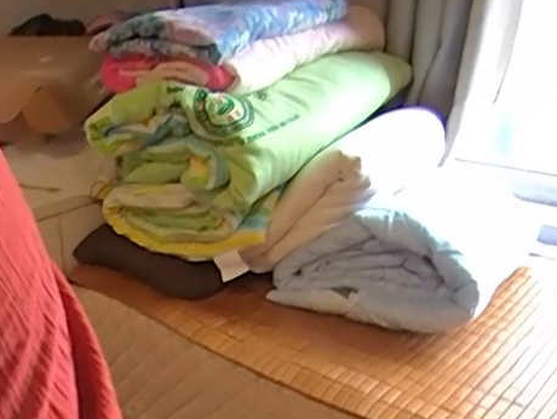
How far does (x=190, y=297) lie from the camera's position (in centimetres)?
109.1

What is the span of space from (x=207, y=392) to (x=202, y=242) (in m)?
0.233

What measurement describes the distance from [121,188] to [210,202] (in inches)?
8.16

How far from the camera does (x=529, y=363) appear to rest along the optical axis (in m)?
0.877

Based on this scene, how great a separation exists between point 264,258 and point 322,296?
112 millimetres

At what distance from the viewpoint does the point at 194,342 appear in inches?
36.59

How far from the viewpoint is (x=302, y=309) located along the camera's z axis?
1025 millimetres

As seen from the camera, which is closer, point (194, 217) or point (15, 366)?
point (15, 366)

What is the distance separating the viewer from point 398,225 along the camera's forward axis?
36.88 inches

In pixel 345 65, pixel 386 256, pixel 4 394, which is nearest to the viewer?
pixel 4 394

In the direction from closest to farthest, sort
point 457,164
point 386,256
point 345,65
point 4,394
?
point 4,394
point 386,256
point 345,65
point 457,164

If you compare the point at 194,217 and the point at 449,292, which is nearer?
the point at 449,292

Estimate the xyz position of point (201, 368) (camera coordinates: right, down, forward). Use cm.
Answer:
(-10.5, 21.8, 92.8)

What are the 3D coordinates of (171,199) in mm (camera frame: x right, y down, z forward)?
(-170, -16, 1072)

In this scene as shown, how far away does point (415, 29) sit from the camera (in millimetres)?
1365

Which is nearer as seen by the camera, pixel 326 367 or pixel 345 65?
pixel 326 367

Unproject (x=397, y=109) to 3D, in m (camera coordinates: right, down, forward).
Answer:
(0.249, -0.209, 1.408)

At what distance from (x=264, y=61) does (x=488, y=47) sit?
59.5cm

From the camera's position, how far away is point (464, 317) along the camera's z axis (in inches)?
34.37

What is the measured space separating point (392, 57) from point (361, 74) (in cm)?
28.8

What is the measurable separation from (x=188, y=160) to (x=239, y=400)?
13.97 inches

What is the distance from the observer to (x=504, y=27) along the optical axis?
1.338 metres

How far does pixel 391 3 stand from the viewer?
4.705ft
